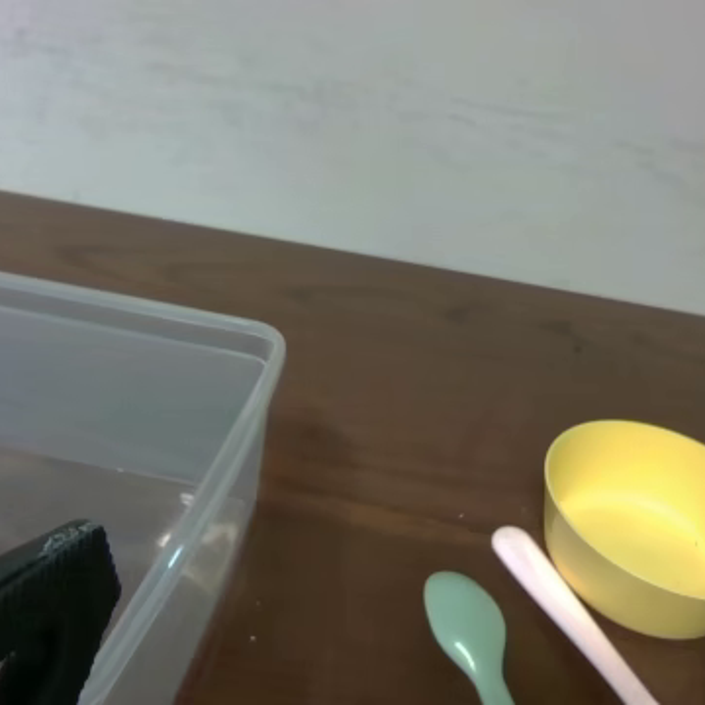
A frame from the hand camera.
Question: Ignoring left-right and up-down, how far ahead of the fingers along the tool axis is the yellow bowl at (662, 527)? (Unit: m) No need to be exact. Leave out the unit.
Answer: 0.21

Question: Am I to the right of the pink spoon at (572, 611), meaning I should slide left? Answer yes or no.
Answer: No

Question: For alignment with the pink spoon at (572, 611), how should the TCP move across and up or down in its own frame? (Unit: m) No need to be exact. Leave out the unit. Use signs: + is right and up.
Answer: (0.07, -0.16)

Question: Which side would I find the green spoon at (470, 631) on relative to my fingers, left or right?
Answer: right

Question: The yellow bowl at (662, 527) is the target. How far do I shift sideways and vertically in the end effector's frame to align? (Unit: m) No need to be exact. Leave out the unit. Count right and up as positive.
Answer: (0.14, -0.16)

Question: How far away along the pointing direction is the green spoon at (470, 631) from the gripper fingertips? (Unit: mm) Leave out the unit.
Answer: 127

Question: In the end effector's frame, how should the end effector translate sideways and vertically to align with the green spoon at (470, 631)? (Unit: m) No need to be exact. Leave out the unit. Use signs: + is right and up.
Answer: (0.03, -0.15)

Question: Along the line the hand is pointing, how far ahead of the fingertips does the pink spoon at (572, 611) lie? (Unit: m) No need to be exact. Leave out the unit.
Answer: 0.14

